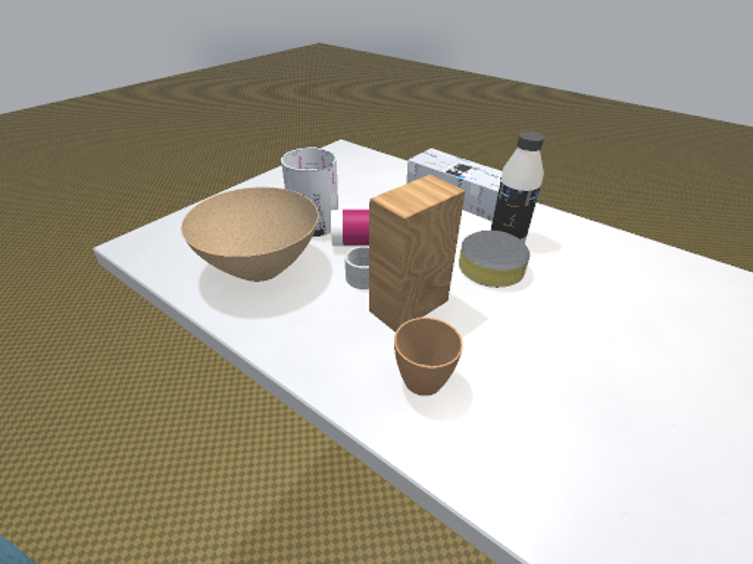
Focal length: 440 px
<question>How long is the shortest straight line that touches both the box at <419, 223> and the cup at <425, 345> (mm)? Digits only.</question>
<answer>36</answer>
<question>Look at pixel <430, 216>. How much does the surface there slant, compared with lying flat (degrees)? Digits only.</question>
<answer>89</answer>
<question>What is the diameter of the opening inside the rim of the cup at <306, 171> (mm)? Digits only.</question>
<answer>70</answer>
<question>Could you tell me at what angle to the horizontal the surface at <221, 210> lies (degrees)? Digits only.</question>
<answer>64</answer>
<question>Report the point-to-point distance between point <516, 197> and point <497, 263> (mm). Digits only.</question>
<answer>101</answer>
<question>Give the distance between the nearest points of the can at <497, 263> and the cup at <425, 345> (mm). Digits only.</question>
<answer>138</answer>
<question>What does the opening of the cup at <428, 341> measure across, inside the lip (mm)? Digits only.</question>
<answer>58</answer>
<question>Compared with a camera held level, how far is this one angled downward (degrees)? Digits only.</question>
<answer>39</answer>
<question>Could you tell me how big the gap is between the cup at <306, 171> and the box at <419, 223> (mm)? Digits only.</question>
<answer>162</answer>
